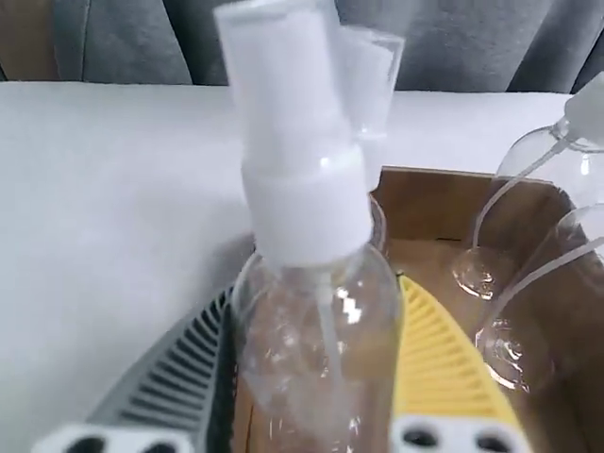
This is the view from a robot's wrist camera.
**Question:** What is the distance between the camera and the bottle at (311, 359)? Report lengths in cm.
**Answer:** 9.9 cm

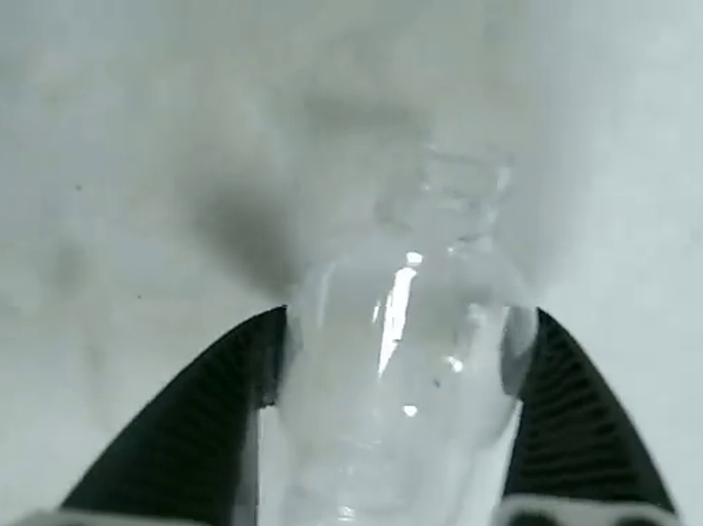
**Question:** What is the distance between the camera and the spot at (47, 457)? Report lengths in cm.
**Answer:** 16.3 cm

